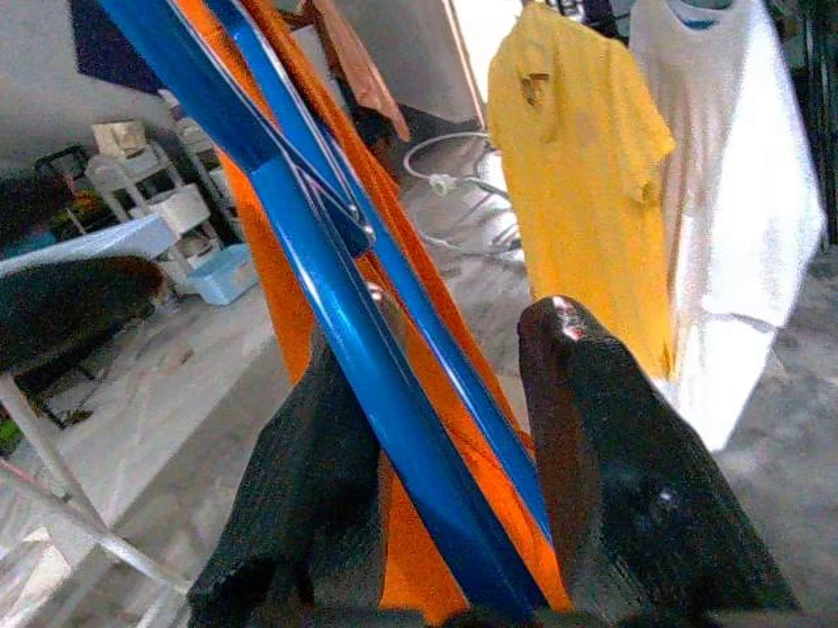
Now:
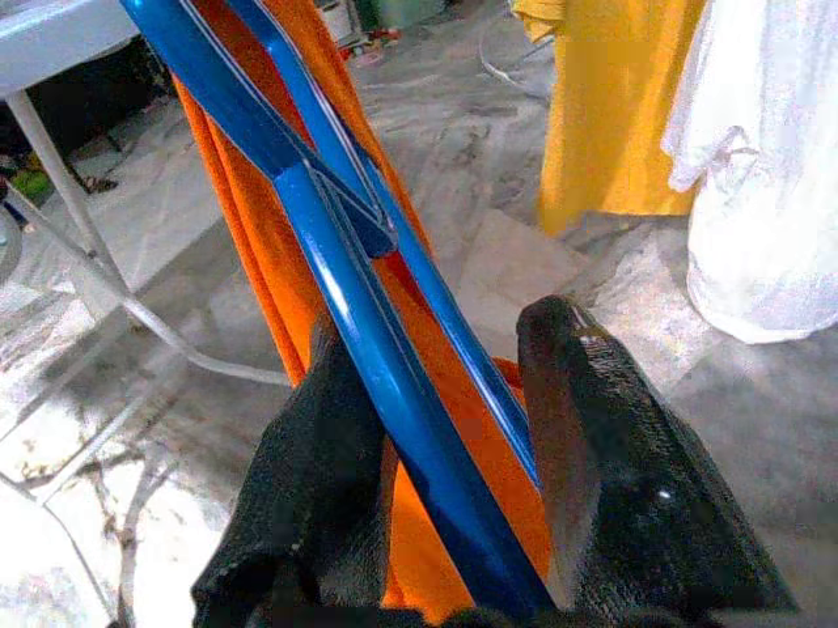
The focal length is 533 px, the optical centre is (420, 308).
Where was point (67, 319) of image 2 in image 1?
[39, 573]
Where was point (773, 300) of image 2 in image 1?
[736, 397]
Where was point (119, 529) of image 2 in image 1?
out of view
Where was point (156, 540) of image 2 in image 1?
out of view
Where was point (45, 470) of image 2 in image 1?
out of view
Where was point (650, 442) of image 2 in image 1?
on the gripper
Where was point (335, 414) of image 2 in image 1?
on the gripper
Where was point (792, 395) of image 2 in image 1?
[793, 488]
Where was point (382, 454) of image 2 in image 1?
on the gripper
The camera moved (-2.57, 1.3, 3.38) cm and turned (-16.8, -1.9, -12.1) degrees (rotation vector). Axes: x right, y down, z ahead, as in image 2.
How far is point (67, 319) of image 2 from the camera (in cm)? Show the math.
Same point in image 1: (39, 573)
Lens distortion: small
With the camera's turn undone = (39, 573) rotated by (16.8, 1.9, 12.1) degrees = (64, 323)
Shift in y = 323 - 319 = 4 px, too small to triangulate
Estimated depth ≈ 138.4 cm
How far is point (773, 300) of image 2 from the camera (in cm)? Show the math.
Same point in image 1: (736, 397)
Lens distortion: small
With the camera's turn undone = (736, 397) rotated by (16.8, 1.9, 12.1) degrees = (743, 307)
Shift in x = 743 - 773 = -30 px
Pixels from centre = 743 - 420 = 323 px
Depth = (focal length · move right - pixels from centre · move ahead) / shift = (533 · (-2.57) - 323 · 3.38) / (-30) = (-1369.81 - 1091.74) / (-30) = -2461.55 / (-30) = 82.1 cm
